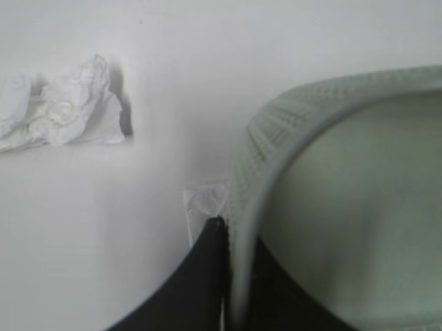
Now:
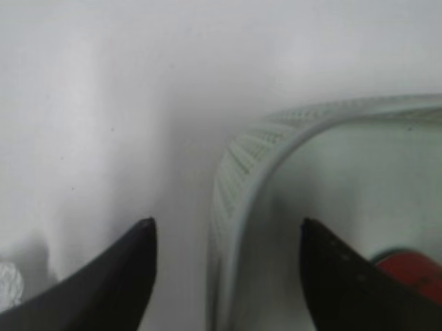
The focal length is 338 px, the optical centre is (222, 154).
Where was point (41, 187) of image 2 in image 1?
[119, 18]
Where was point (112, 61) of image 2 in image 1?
out of view
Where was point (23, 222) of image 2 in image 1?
[105, 48]
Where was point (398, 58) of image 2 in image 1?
out of view
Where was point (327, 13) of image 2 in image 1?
out of view
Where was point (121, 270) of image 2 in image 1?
on the gripper
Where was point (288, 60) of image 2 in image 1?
out of view
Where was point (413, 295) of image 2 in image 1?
on the gripper
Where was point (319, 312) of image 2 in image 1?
on the gripper
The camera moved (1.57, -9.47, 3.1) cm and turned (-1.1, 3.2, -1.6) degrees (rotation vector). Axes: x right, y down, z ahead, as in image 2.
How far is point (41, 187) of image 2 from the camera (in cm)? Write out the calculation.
Match in image 1: (119, 18)
Lens distortion: small
With the camera's turn undone = (119, 18) rotated by (1.1, -3.2, 1.6) degrees = (101, 5)
Shift in y = 5 - 187 = -182 px
Pixels from centre = 5 - 154 = -149 px
Depth = (focal length * move down - pixels from centre * move ahead) / shift = (338 * (-9.47) - (-149) * 3.1) / (-182) = (-3200.86 - (-461.9)) / (-182) = -2738.96 / (-182) = 15.0 cm
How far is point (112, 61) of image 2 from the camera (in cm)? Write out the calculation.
Match in image 1: out of view, so can't triangulate
Estimated depth: about 14.9 cm
